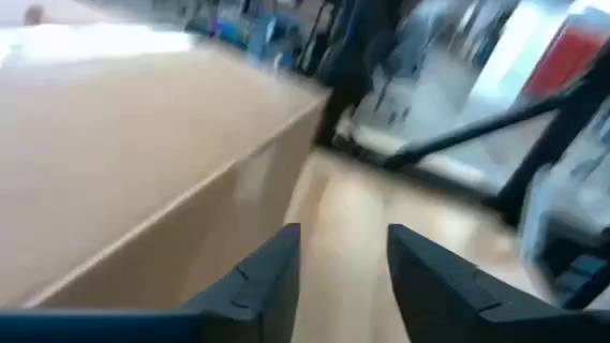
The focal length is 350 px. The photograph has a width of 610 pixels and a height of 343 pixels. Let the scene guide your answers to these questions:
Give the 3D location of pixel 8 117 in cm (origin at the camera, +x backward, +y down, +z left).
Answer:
(-15.7, -2.4, 13.3)

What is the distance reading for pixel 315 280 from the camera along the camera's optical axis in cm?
36.0

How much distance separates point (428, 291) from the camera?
0.243 feet

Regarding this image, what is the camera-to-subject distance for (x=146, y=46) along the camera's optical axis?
0.300m

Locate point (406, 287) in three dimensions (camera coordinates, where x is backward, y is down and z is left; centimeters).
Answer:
(-8.7, 2.9, -2.6)

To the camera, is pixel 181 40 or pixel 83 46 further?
pixel 181 40

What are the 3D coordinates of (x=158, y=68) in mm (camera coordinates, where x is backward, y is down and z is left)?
(-267, -79, 112)

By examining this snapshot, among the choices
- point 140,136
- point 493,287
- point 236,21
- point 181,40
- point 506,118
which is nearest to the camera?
point 493,287

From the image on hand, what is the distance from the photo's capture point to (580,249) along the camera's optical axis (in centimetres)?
59.6

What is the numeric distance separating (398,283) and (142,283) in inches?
4.38

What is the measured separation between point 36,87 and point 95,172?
0.083m

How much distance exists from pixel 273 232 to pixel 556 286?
59.3 cm

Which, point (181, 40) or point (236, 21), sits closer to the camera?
point (181, 40)

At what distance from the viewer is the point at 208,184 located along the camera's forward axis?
6.62 inches

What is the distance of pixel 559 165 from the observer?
54.4 centimetres

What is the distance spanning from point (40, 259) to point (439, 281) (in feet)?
0.387

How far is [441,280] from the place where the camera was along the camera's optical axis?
2.69 inches

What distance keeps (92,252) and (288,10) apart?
7.697 ft

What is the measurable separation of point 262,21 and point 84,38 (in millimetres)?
2110

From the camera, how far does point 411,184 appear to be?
2.058ft

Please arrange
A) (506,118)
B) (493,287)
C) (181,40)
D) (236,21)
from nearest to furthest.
(493,287) < (181,40) < (506,118) < (236,21)

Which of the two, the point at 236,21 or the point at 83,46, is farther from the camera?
the point at 236,21

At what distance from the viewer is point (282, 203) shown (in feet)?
1.102
